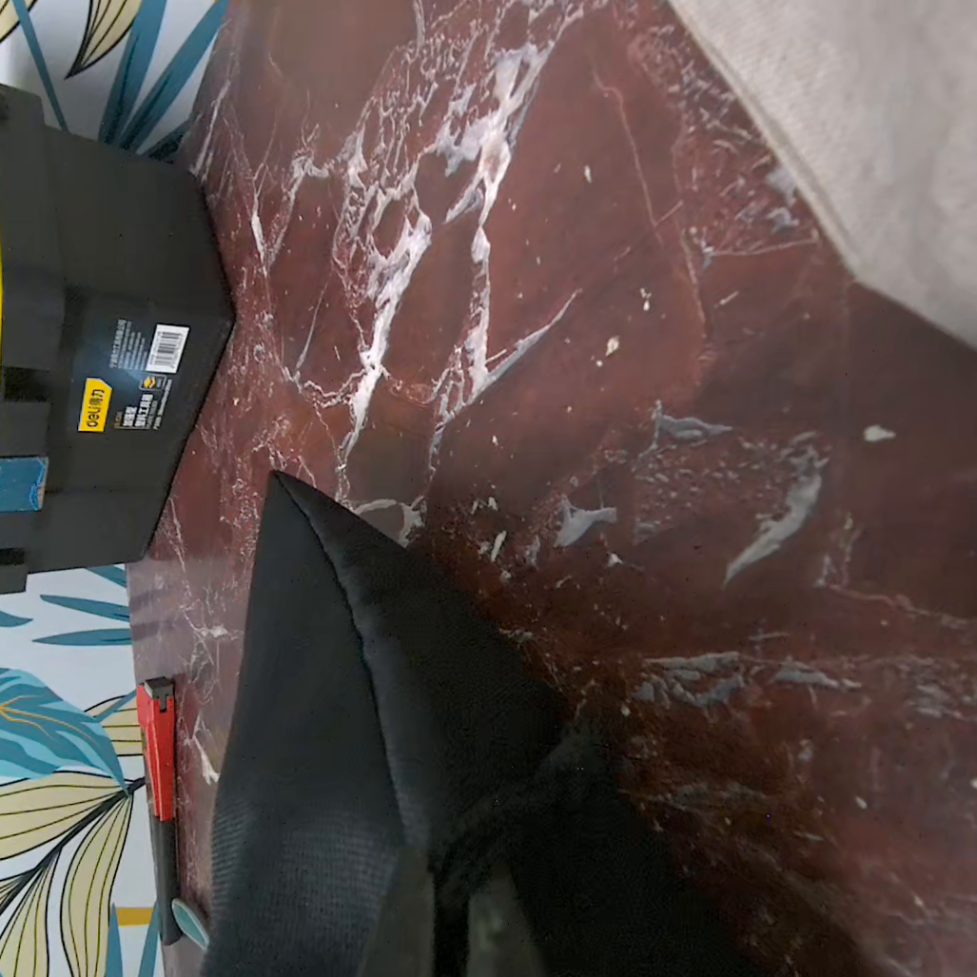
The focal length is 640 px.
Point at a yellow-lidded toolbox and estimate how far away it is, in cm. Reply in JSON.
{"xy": [58, 308], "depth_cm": 35.3}
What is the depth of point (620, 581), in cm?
19.2
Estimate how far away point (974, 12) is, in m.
0.068
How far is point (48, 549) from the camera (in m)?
0.556
